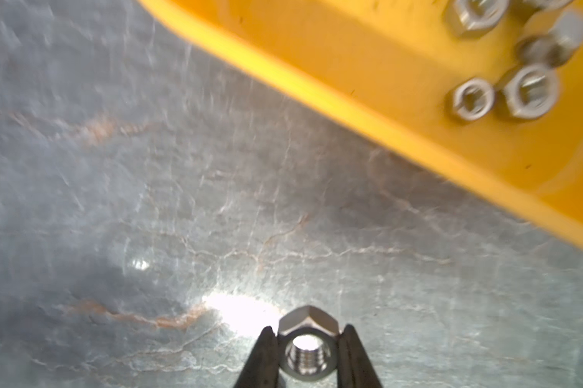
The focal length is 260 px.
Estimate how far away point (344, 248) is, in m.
0.147
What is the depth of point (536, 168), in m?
0.139
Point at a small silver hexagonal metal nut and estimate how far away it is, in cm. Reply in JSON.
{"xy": [308, 331], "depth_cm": 8.8}
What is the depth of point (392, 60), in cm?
13.3
